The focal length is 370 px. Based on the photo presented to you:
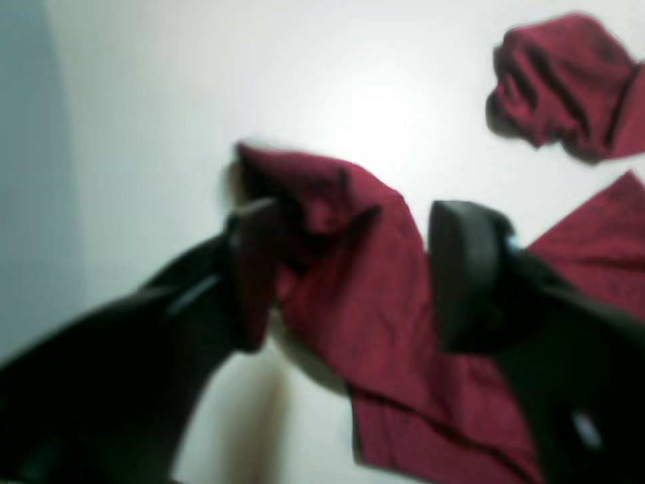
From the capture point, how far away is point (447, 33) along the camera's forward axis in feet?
0.840

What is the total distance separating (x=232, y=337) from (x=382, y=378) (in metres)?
0.146

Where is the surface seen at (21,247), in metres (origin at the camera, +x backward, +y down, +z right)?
(-0.200, 0.003, -0.151)

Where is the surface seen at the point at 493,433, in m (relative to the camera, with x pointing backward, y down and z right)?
(-0.211, 0.117, 0.104)

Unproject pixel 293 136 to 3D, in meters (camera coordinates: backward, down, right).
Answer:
(-0.230, -0.065, -0.017)

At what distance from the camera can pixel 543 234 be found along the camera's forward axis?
247 millimetres

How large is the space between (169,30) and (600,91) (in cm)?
31.3

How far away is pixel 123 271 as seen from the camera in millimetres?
205

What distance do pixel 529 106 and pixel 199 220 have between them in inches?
9.51

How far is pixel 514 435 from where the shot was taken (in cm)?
21.2

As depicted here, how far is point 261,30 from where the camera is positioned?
0.234 meters

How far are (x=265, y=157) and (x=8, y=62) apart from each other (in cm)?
14.1

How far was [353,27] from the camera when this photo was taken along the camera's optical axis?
24.4 centimetres

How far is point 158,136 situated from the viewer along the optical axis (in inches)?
8.56

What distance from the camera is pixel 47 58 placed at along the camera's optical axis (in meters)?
0.212

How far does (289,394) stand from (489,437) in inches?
4.87

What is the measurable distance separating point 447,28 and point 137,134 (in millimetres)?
218

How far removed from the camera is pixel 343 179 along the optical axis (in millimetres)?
212
